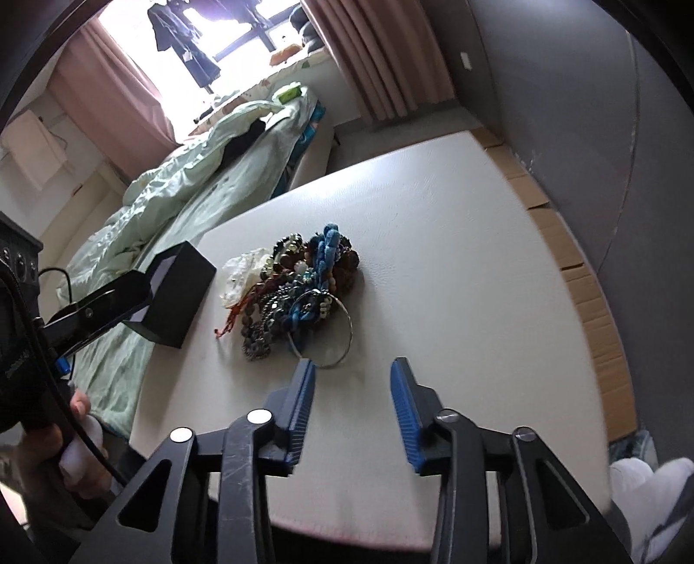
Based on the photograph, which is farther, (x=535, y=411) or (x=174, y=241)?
(x=174, y=241)

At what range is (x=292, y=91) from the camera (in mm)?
995

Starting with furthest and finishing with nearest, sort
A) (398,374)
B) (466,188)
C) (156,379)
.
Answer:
(156,379) → (466,188) → (398,374)

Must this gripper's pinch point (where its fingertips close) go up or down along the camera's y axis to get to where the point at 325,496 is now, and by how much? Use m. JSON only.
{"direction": "down", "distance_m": 0.072}

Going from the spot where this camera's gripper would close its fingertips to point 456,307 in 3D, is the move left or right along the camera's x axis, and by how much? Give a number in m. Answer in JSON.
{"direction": "right", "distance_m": 0.061}

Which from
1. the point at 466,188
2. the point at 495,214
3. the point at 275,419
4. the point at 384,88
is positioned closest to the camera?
the point at 275,419

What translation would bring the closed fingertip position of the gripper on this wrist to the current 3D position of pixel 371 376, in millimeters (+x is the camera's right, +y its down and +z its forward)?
(11, 9, 20)

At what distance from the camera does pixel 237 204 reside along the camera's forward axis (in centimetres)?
51.8

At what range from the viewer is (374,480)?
11.3 centimetres

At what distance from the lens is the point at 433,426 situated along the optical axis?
74 mm

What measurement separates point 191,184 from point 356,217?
681mm

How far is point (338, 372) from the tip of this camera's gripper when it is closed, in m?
0.033

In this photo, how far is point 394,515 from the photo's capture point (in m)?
0.097

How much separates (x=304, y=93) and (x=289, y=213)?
121.9cm

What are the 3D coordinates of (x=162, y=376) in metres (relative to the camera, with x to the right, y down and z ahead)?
(-0.220, 0.092, 0.245)

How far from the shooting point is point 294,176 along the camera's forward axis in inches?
32.21

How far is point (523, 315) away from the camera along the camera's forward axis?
0.409ft

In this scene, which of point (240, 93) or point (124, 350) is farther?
point (240, 93)

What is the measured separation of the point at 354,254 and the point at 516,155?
1024 mm

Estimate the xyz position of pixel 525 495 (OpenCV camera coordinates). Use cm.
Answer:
(4.4, 4.9, 4.2)

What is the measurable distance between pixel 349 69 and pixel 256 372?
160.6cm

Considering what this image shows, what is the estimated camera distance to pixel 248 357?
0.659 feet

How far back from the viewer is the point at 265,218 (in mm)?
327

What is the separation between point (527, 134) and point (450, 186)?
787mm

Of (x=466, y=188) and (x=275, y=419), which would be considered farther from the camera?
(x=466, y=188)

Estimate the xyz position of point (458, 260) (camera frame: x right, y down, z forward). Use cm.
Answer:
(7.1, -2.5, 16.6)

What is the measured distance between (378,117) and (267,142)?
972 millimetres
